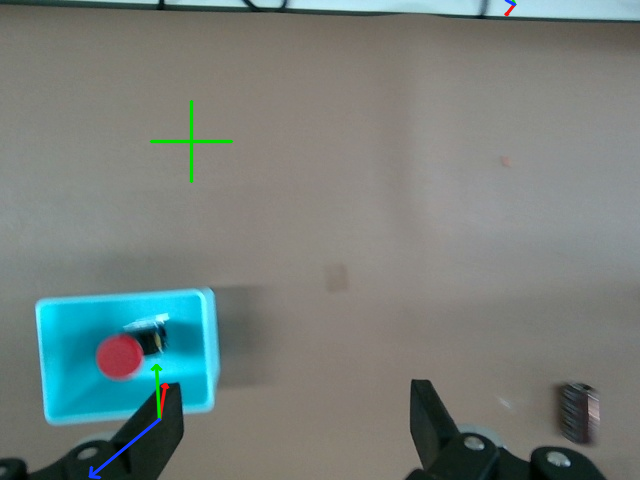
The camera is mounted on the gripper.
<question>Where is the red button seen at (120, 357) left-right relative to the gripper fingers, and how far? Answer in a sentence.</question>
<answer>The TCP must translate sideways to align with the red button seen at (120, 357), by 6.5 in left.</answer>
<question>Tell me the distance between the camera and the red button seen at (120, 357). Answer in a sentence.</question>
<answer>The distance from the camera to the red button seen at (120, 357) comes out to 13.0 in.</answer>
